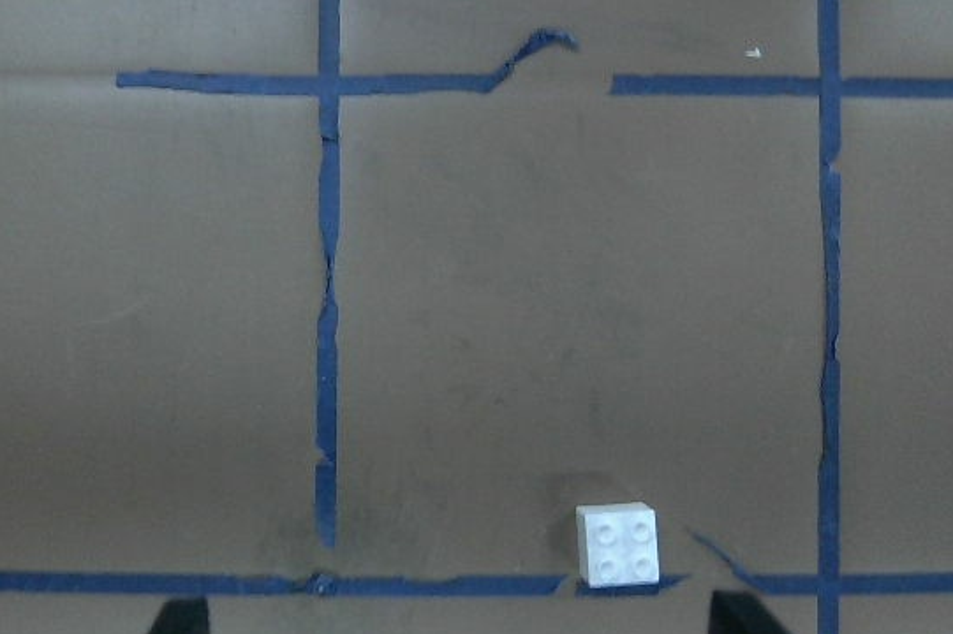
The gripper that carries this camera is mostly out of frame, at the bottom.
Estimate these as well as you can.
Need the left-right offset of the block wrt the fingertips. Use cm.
right by 8.6
